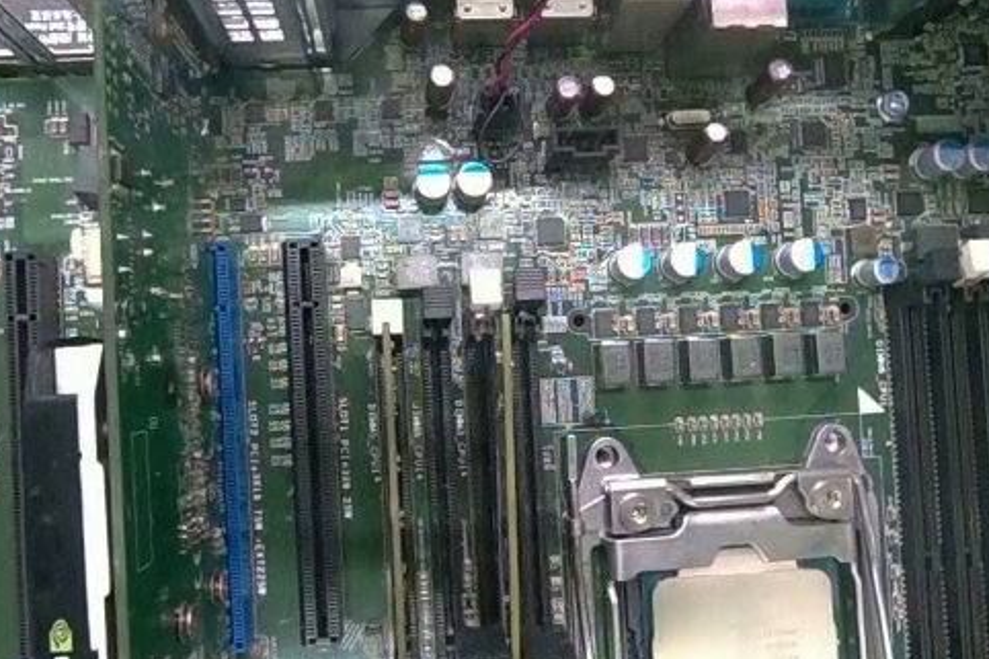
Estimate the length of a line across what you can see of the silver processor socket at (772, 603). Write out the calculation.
Real span ≈ 7.4 cm
Endpoints: (573, 612), (884, 598)
Apparent span = √((884 - 573)² + (612 - 598)²) = 311 px
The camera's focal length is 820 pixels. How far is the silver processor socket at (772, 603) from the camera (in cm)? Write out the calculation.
Distance from the camera = focal length · real span / apparent span = 820 · 7.4 / 311 = 19.5 cm
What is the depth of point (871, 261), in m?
0.193
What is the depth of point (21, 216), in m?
0.185
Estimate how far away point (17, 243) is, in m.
0.185
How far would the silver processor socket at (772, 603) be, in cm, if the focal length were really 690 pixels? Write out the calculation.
Distance from the camera = focal length · real span / apparent span = 690 · 7.4 / 311 = 16.4 cm
